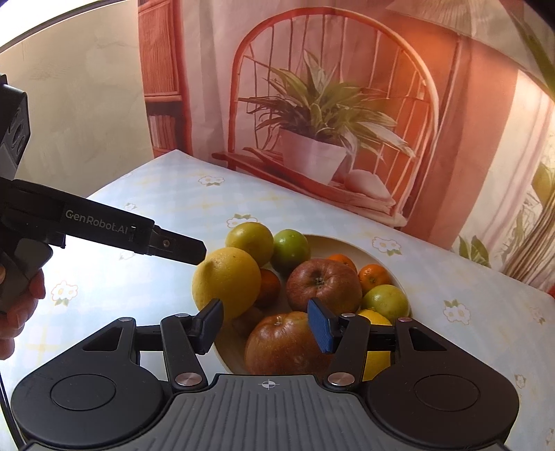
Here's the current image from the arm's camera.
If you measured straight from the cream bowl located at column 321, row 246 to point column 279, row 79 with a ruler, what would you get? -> Around 12.9in.
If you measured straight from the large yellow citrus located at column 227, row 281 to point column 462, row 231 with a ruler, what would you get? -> Around 17.7in.
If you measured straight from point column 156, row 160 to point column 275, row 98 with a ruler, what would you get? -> Around 11.3in.
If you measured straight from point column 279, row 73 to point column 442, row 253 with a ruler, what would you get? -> Around 16.3in.
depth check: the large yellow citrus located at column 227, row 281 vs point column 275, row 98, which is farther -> The farther one is point column 275, row 98.
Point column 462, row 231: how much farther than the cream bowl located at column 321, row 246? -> by 3.6in
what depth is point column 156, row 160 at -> The camera is 20.4in from point column 156, row 160.
